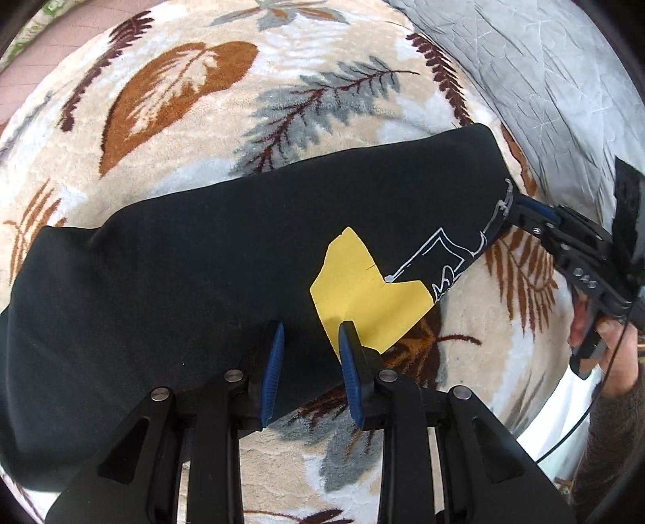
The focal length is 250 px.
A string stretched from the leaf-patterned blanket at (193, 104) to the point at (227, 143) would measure 0.05 m.
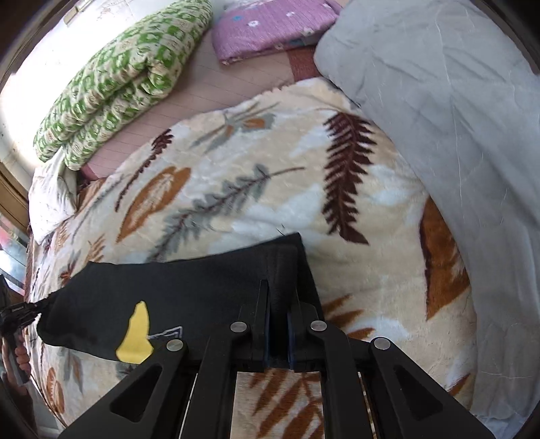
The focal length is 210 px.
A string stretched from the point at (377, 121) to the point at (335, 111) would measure 0.08 m.
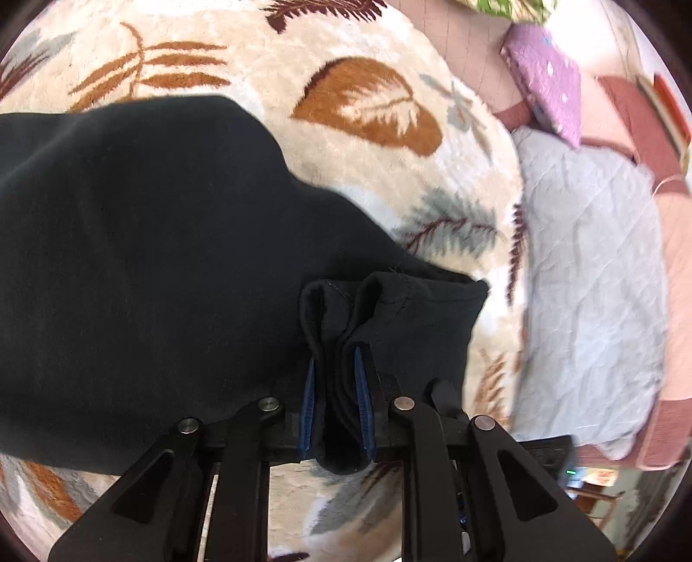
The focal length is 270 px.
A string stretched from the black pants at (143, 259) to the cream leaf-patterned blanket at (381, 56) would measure 0.27 m.
